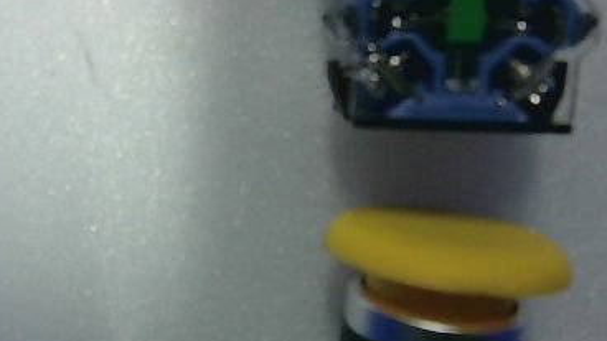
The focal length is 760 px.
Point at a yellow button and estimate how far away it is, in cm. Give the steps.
Position in the image: (451, 254)
Edges: (325, 239), (569, 266)
Size in pixels = √((569 − 325)² + (266 − 239)²) = 245 px
Physical size ≈ 4.3 cm
Distance from the camera = focal length × physical size ÷ size in pixels = 760 × 4.3 ÷ 245 = 13.3 cm
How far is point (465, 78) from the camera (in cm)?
11.9
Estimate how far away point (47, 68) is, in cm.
15.9
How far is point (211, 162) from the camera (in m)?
0.160
